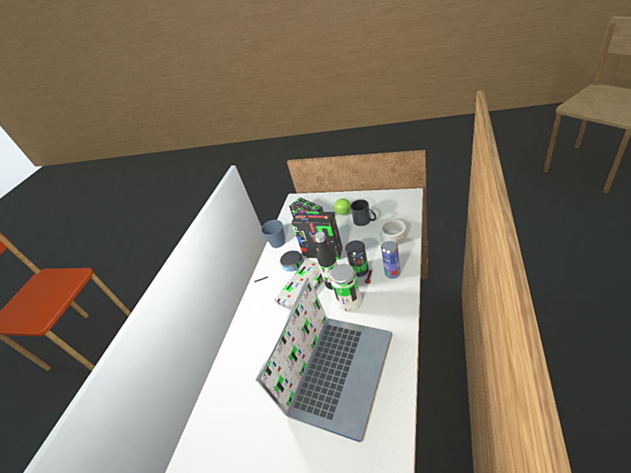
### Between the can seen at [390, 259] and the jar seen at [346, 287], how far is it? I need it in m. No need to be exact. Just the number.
0.18

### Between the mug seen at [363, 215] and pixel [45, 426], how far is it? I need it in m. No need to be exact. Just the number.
2.03

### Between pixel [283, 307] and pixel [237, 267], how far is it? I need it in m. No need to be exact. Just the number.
0.55

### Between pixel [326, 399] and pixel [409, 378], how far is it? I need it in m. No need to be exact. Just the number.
0.23

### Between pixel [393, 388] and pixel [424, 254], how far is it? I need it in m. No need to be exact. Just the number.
1.12

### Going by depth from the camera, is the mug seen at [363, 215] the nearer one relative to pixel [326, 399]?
No

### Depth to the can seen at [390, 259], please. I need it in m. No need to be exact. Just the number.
1.16

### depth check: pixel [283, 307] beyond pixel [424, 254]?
No

